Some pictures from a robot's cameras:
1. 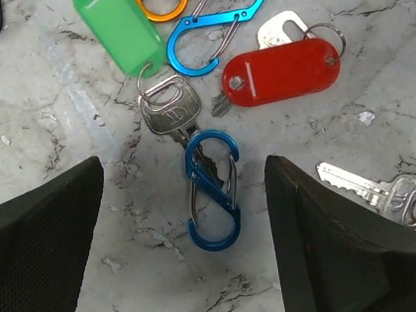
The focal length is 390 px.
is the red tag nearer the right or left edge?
right
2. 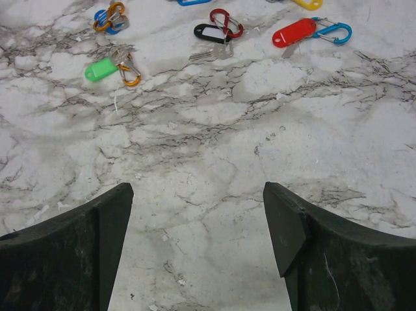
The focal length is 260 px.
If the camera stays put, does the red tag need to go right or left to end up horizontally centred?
left
